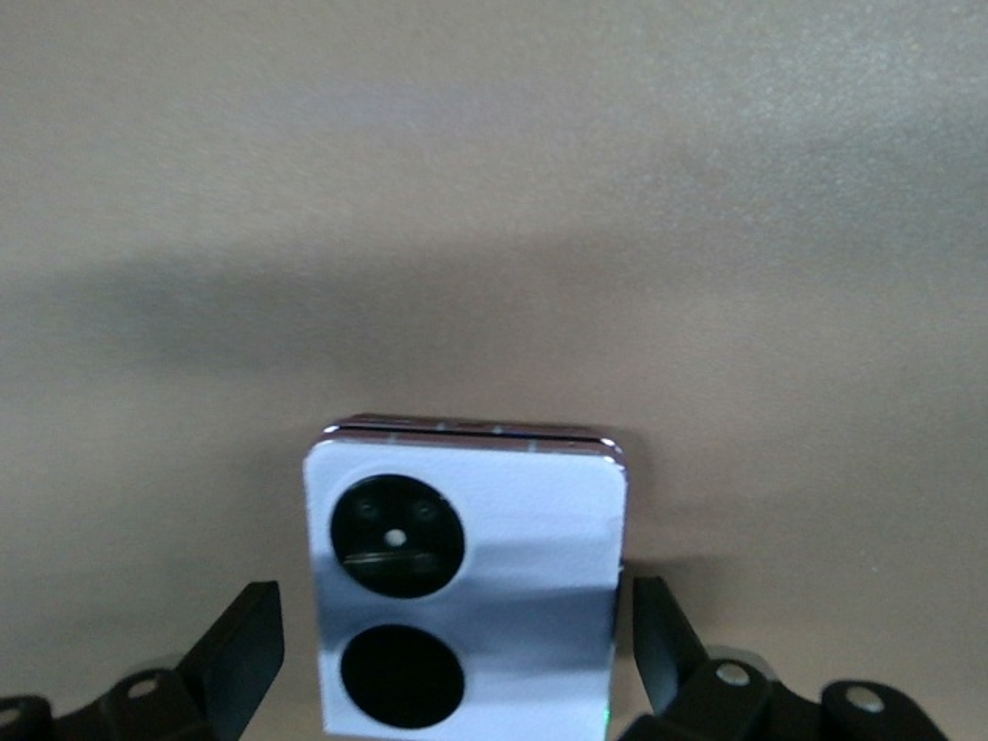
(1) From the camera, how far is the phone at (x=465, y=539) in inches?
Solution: 5.2 inches
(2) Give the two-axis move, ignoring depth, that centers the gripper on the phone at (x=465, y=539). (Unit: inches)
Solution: 0.1 inches right, 1.0 inches up
